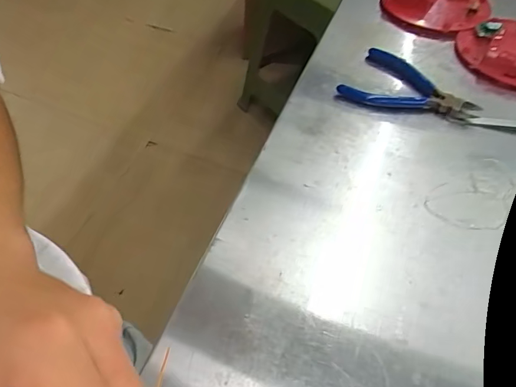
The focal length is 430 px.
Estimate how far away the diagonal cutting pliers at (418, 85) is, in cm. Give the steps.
Edge pixels: (336, 88), (480, 109)
Physical size parallel to the image plane ≈ 14.5 cm
Apparent size = √((480 - 336)² + (109 - 88)²) = 146 px
Depth = focal length × physical size / apparent size = 430 × 14.5 / 146 = 42.7 cm
